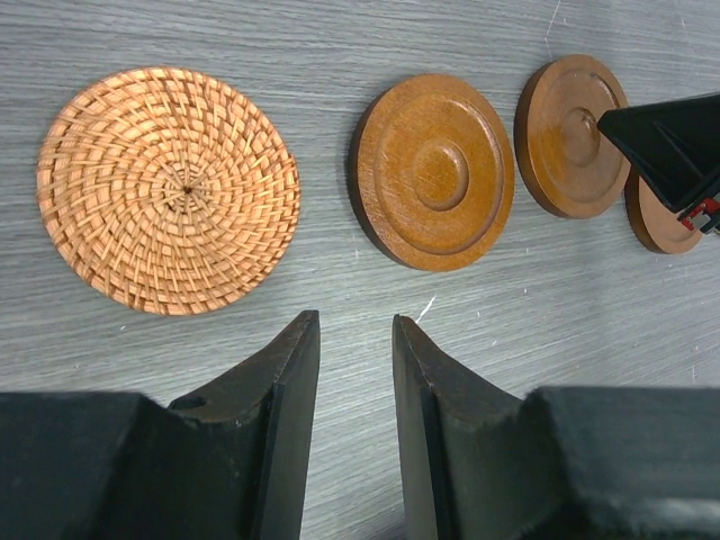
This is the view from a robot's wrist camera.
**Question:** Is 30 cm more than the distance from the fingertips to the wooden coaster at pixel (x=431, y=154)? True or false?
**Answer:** true

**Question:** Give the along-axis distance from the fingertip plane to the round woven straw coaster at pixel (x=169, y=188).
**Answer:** Roughly 66 mm ahead of the tips.

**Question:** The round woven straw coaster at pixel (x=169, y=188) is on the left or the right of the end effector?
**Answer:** Going by the photo, left.

